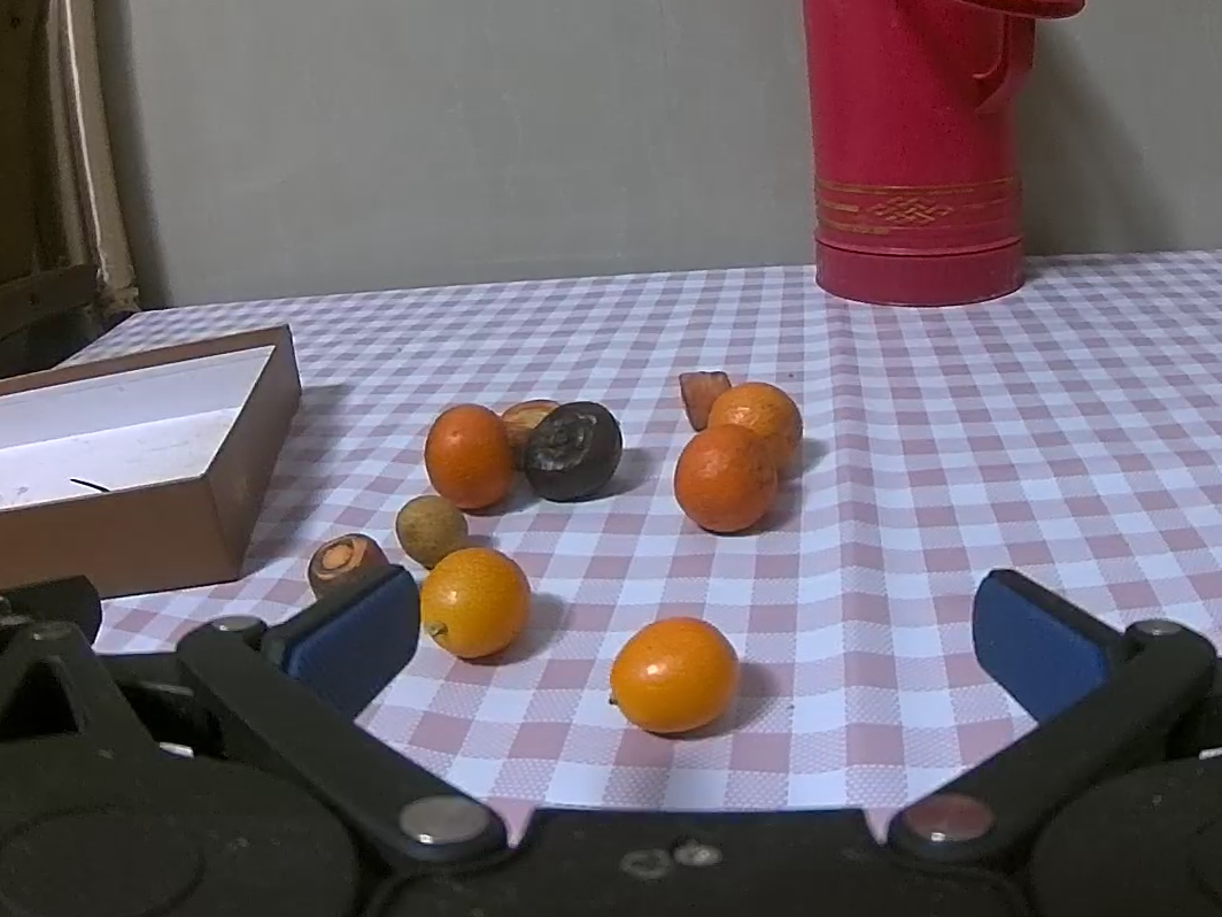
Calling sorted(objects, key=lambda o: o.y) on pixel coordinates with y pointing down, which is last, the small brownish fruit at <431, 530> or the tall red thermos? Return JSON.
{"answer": "the small brownish fruit"}
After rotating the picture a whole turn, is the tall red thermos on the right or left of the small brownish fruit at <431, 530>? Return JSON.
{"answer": "right"}
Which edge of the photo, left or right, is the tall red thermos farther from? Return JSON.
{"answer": "left"}
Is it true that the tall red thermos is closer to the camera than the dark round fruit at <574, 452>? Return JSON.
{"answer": "no"}
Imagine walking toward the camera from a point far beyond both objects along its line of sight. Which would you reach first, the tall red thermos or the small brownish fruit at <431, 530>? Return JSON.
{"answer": "the tall red thermos"}
